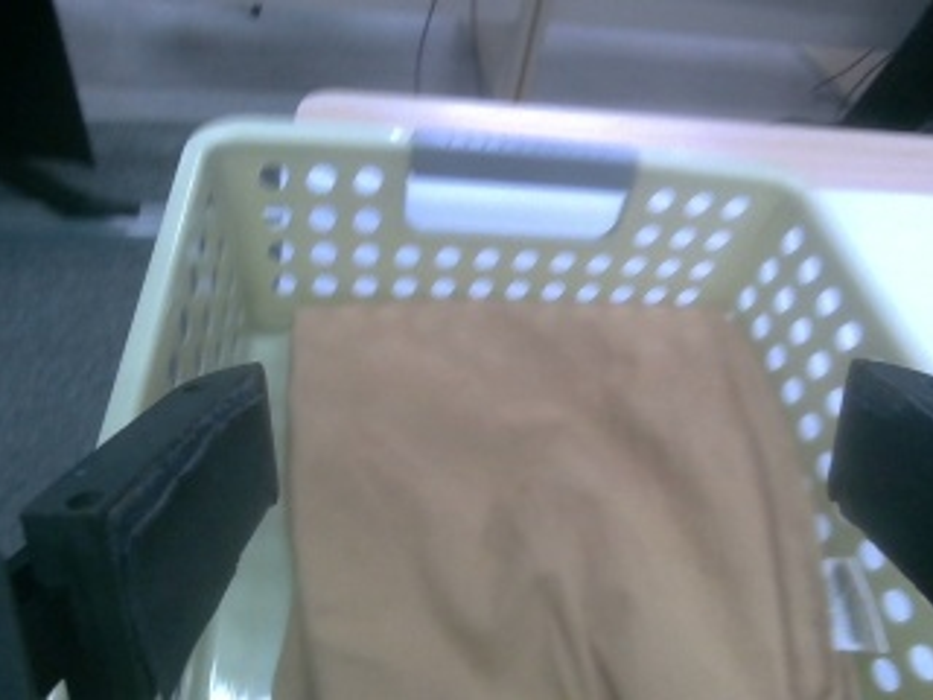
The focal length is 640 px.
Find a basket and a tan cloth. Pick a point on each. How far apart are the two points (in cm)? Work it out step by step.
Basket: at (325, 214), depth ≈ 21.4 cm
Tan cloth: at (546, 500), depth ≈ 20.7 cm
Gap across the image ≈ 12.1 cm
Depth gap = 21.4 - 20.7 = 0.7 cm
Distance = √(gap across the image² + depth gap²) = √(12.1² + 0.7²) = 12.1 cm
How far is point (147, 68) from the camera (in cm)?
137.5
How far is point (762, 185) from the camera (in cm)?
23.0
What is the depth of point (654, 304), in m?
0.269
